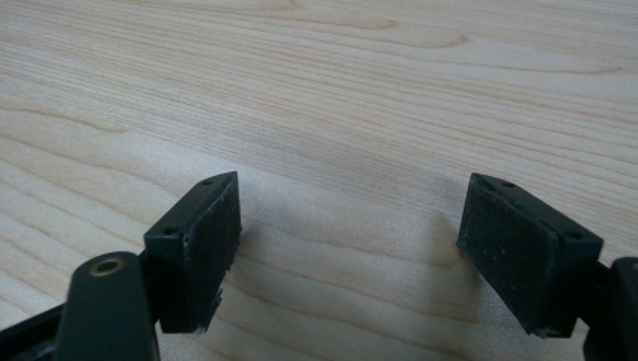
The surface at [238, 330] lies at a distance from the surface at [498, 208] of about seventy-six millimetres.
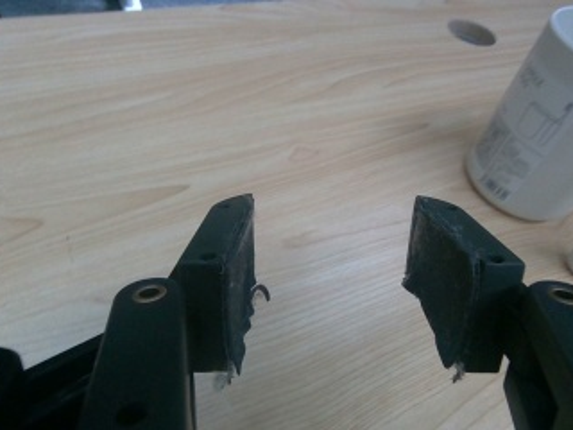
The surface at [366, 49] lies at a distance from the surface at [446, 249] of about two hundred ninety-three millimetres.
